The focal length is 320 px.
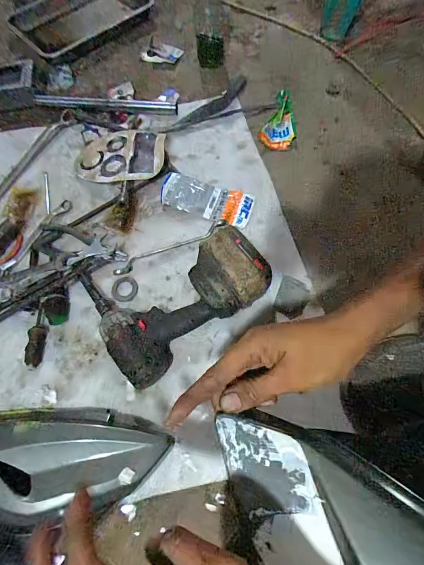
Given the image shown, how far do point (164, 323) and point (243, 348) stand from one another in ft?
0.782

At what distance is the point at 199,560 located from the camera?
173 mm

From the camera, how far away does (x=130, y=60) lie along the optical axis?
0.830 m

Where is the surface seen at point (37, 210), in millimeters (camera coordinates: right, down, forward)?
(-343, -141, 634)

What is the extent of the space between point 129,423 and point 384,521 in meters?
0.346

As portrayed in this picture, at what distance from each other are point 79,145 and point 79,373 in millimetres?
495

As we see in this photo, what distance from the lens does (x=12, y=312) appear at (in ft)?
1.769

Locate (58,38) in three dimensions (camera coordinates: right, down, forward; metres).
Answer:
(-0.535, -0.850, 1.124)

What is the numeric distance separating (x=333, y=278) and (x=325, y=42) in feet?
2.187

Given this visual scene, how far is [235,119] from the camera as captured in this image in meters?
0.709

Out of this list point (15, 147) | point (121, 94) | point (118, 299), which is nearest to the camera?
point (118, 299)

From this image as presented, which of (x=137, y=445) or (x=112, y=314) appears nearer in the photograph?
(x=137, y=445)

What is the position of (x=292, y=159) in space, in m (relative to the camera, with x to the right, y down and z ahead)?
(0.167, -0.254, 0.666)

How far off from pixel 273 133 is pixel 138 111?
0.309 metres

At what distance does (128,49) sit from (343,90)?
54.1 cm

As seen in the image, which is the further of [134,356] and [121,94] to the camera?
[121,94]

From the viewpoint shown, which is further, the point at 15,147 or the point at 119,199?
the point at 15,147

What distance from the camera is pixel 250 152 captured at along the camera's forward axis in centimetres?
66.0

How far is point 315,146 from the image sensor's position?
26.13 inches

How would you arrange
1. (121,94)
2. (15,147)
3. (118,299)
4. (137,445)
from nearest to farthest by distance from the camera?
(137,445) < (118,299) < (15,147) < (121,94)

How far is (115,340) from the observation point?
1.549ft

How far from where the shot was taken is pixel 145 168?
63.4 cm

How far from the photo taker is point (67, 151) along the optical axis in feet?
2.310
